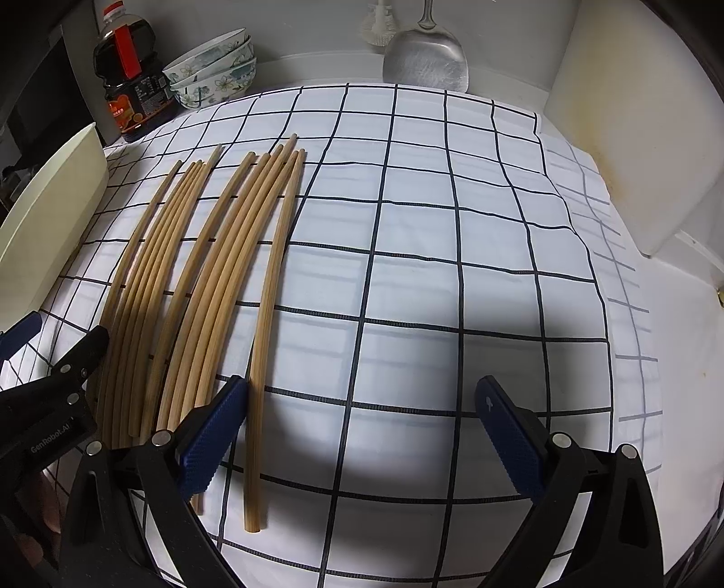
straight-line distance the spot at column 327, row 498 to the black-and-white checked cloth seen at column 453, row 253 (cm) = 13.3
depth to the black-and-white checked cloth seen at column 453, row 253 (cm) = 14.4
the spot at column 478, row 97 to the spot at column 131, row 398 dist (cm) = 35.4
camera depth of the spot at column 327, row 498 (cm) = 9.3
estimated depth of the spot at column 580, row 194 (cm) = 17.9
depth reading for the spot at column 131, row 398 (cm) = 10.2
viewer distance to the spot at column 350, row 499 (cm) = 9.3
further back: the spot at column 299, row 280 or the spot at column 273, row 381 = spot at column 299, row 280
